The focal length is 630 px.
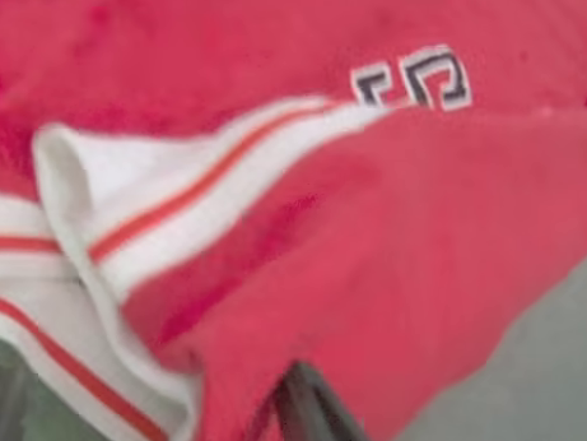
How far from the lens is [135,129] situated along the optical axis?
5.85 inches

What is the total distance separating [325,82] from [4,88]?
10.0 centimetres

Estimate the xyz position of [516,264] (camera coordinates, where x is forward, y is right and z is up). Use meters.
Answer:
(0.238, 0.075, -0.015)

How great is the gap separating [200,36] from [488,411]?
0.160 meters

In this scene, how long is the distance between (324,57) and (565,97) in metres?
0.153

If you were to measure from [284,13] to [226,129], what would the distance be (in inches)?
2.23

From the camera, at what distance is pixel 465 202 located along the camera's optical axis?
20.9 cm

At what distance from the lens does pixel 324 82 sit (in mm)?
200

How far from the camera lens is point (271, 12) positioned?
19.1 cm

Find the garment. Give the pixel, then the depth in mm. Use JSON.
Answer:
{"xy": [366, 224], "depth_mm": 159}

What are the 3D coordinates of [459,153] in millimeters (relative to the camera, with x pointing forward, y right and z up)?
(215, 50, 21)

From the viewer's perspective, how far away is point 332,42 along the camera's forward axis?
20.7 centimetres

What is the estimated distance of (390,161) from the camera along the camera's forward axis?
0.576 feet

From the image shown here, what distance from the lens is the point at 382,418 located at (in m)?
0.174

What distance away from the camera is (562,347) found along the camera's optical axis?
0.909 ft
